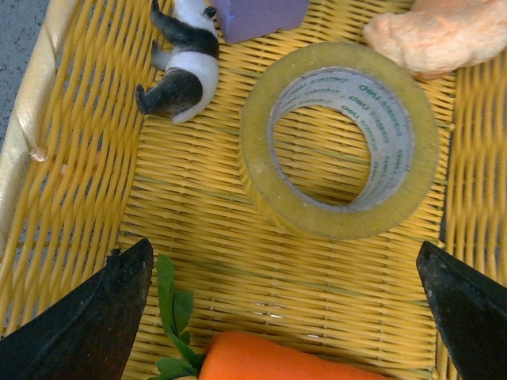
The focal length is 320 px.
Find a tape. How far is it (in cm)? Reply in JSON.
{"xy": [347, 78], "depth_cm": 18.0}
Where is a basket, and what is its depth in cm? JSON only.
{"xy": [119, 177], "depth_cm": 19.1}
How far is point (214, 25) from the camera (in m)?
0.217
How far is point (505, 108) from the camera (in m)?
0.201
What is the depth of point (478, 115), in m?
0.213
